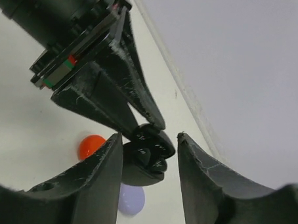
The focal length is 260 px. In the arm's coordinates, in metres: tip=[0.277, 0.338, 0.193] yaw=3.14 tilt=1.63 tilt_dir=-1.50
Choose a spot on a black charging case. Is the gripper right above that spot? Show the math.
Black charging case: pixel (148, 159)
Going straight down, the gripper lands at: (3, 217)
Error right in the picture ≈ 0.037 m
Error up in the picture ≈ 0.019 m
Picture right, in the arm's axes = (cos(yaw), sin(yaw)) = (cos(3.14), sin(3.14)) = (-1.000, 0.002)
Picture up, in the arm's axes = (-sin(yaw), cos(yaw)) = (-0.002, -1.000)
Move = error right × picture right + error up × picture up = 0.037 × (-1.000, 0.002) + 0.019 × (-0.002, -1.000) = (-0.037, -0.019) m
New position = tip + move = (0.277, 0.338) + (-0.037, -0.019) = (0.240, 0.319) m
Distance to move = √((-0.037)² + (-0.019)²) = 0.042 m
Lined up (within 0.02 m)? 0.042 ≥ 0.02, so no
